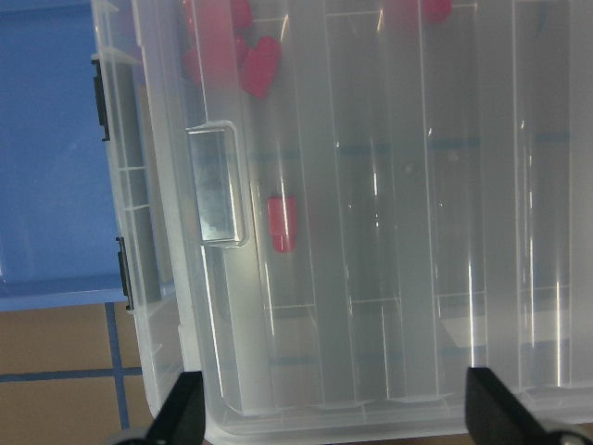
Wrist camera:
- The surface at (86, 366) to the surface at (66, 33), how far?
A. 8.5 cm
B. 36.3 cm
C. 17.5 cm
- B
- In three-dimensional space, how far apart are the surface at (38, 299) and the surface at (59, 216)?
A. 4.6 cm
B. 9.2 cm
- B
- Is distance camera to the surface at (66, 33) smaller than 20 cm?
A. No
B. Yes
- A
- Depth of the surface at (68, 312) from the viewer?
A. 48.4 cm
B. 24.0 cm
C. 97.4 cm
- A
- What distance is the surface at (76, 397) from the camera at?
A. 110.0 cm
B. 22.9 cm
C. 50.2 cm
- C
- How far into the scene is the surface at (38, 299), counting from the camera?
A. 45.9 cm
B. 31.1 cm
C. 67.9 cm
- A
- Checking: how far is the surface at (51, 322) from my camera right now?
A. 48.6 cm
B. 31.4 cm
- A
- Please tell me the depth of the surface at (86, 366) as seen from the camera.
A. 82.2 cm
B. 49.6 cm
- B
